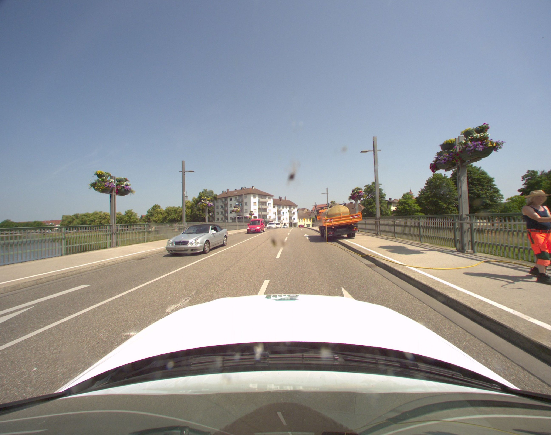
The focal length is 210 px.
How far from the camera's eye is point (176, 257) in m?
8.98

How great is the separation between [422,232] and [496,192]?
65.8 m

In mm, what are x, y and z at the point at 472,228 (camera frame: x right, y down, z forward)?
(6394, 402, 6839)

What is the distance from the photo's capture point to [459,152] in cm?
675

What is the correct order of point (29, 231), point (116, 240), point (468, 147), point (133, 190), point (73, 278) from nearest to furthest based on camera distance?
point (73, 278) → point (468, 147) → point (29, 231) → point (116, 240) → point (133, 190)

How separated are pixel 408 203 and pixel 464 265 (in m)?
60.6

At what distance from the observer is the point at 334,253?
8.72m

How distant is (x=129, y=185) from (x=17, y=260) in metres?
5.90

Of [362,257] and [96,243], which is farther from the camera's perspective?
[96,243]

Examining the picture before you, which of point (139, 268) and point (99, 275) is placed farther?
point (139, 268)

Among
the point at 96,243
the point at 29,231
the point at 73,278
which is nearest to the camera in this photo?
the point at 73,278

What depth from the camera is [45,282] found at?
567 cm

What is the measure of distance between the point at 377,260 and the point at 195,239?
25.0ft

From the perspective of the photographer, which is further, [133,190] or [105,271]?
[133,190]

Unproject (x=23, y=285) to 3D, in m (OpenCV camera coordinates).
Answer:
(-6.51, 1.74, 5.25)

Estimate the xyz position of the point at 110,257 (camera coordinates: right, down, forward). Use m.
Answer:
(-7.06, 1.70, 8.60)

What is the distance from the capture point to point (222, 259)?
7.76m

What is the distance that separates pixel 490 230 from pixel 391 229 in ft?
21.1

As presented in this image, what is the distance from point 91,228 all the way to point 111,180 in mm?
2714

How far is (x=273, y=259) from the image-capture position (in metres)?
7.67

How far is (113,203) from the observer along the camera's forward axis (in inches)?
458

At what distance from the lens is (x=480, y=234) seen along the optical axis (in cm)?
654

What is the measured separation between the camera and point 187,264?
7226 mm
